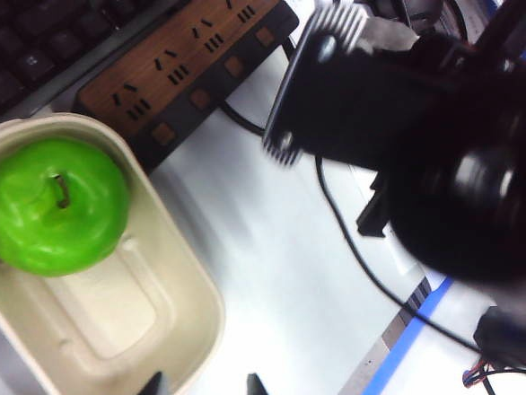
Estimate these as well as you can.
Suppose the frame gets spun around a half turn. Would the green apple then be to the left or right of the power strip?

right

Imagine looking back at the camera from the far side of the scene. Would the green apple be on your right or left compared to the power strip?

right

